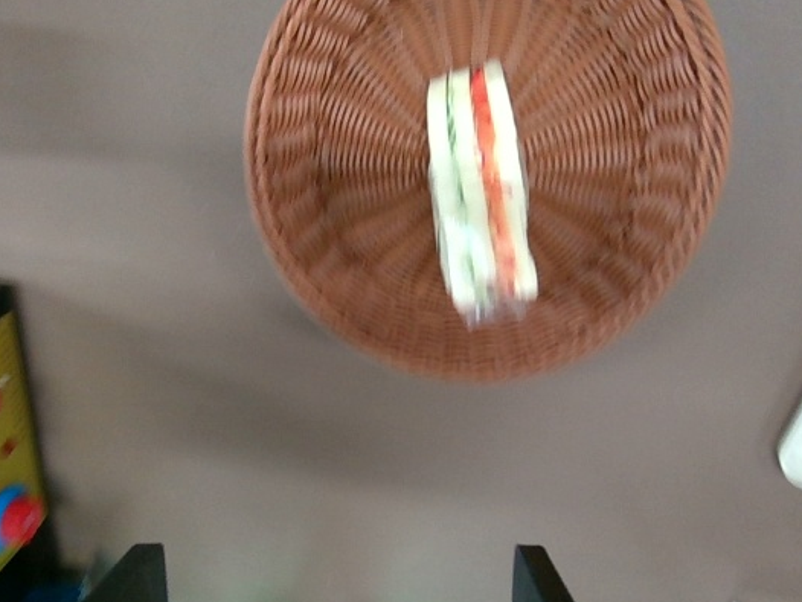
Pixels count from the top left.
Q1. Which sideways direction is toward the sandwich for the gripper, left or right?
1. left
2. right
A1. 2

Q2. Spatially speaking, is the gripper on the right-hand side of the round reddish-brown basket at [339, 191]?
1. No
2. Yes
A2. 2

Q3. Does a forward move of 60 cm take the gripper's fingertips past the round reddish-brown basket at [339, 191]?
1. Yes
2. No
A3. 1

Q4. Say the robot moves its gripper 10 cm forward in the direction it's pointing. Would the fingertips end up short of where they'd be level with the sandwich?
1. No
2. Yes
A4. 2

